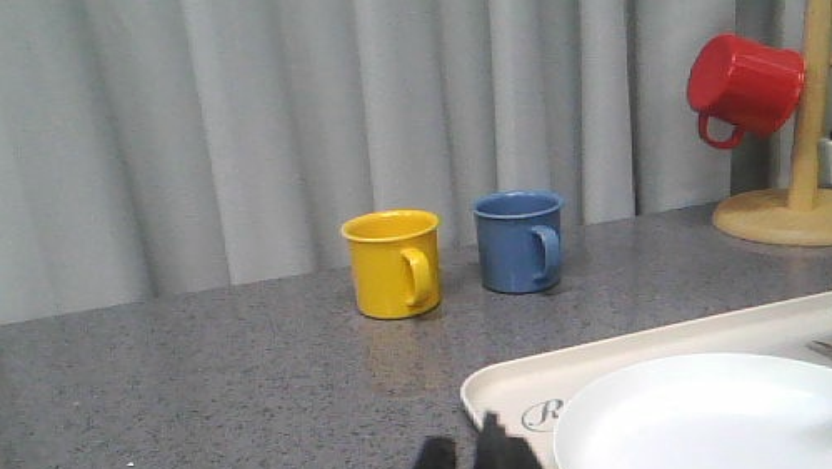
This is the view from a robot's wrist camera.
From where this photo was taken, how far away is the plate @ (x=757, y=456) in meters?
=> Looking through the camera, the plate @ (x=757, y=456) is about 0.415 m away.
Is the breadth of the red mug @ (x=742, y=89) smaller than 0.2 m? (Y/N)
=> Y
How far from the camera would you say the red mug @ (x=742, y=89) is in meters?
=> The camera's distance to the red mug @ (x=742, y=89) comes out to 0.673 m.
